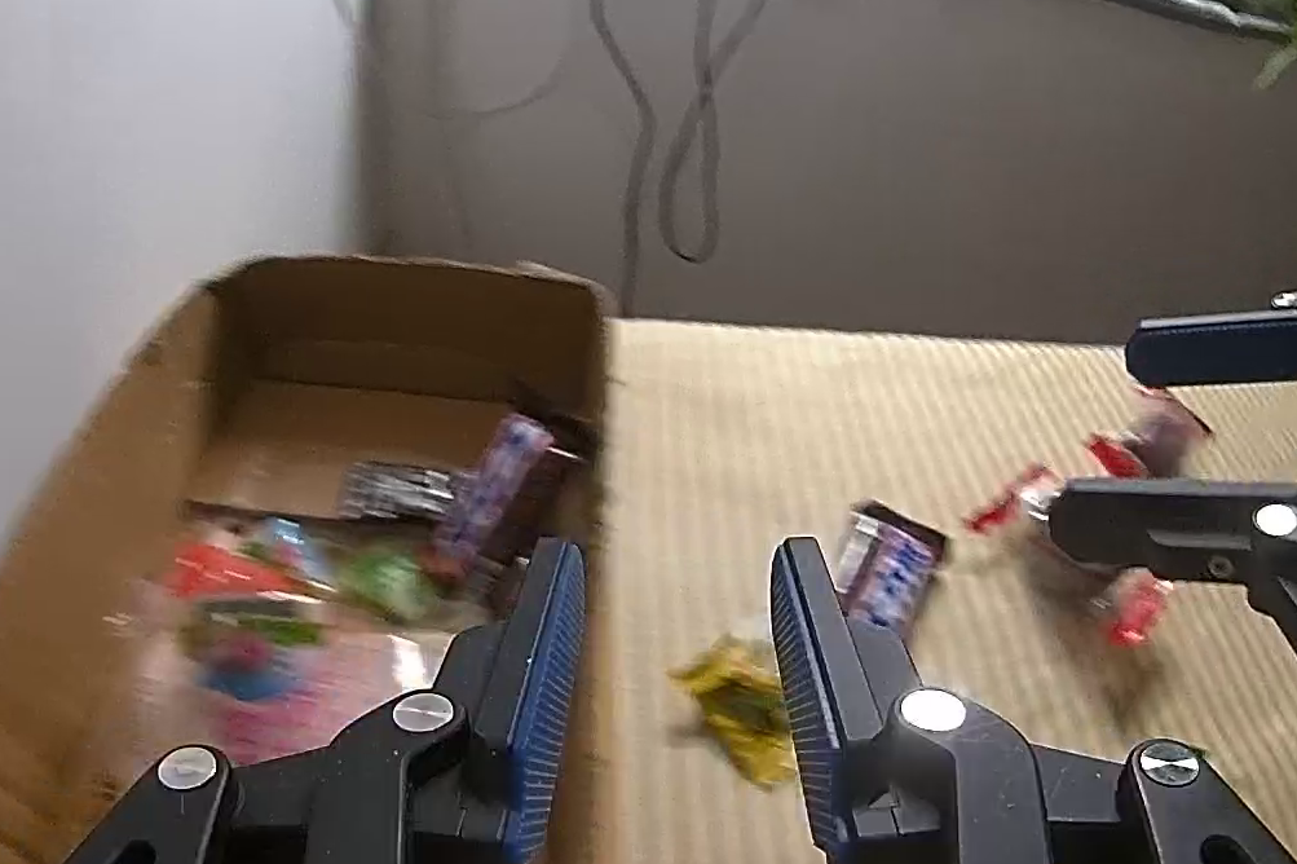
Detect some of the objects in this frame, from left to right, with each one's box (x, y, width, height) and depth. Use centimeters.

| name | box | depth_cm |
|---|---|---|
| pink plastic package | [191, 631, 241, 133] | 16.0 |
| green wrapped candy | [341, 547, 100, 79] | 24.8 |
| yellow candy wrapper | [670, 636, 125, 152] | 23.2 |

